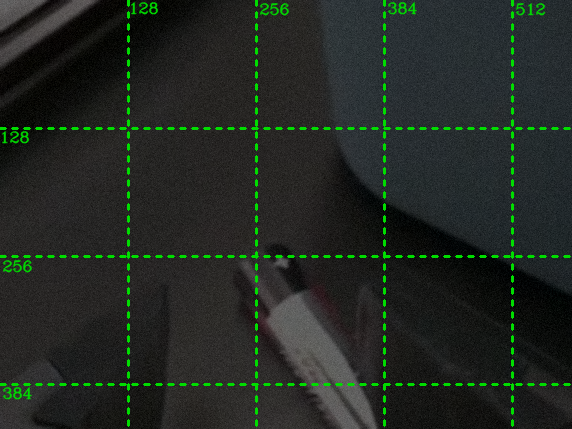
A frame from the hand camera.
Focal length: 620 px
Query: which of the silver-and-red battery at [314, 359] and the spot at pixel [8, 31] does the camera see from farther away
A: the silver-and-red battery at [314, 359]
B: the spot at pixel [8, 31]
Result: B
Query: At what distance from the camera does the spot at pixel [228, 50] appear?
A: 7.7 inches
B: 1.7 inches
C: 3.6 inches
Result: A
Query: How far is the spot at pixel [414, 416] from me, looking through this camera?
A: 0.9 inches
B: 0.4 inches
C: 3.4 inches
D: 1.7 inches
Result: C
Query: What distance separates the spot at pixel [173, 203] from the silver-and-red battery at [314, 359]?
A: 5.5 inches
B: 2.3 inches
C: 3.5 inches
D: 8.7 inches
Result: B
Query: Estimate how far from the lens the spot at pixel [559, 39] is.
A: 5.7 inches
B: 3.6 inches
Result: B
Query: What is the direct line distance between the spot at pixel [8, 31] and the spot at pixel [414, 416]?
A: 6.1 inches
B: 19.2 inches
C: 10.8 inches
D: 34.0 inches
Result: A
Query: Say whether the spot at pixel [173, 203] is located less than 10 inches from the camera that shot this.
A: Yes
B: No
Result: A
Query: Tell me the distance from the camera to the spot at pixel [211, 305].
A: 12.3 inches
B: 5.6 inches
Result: B
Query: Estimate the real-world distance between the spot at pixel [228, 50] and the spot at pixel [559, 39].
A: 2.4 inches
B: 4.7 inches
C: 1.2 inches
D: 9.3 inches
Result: B
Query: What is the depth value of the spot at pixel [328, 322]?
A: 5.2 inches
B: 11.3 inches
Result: A
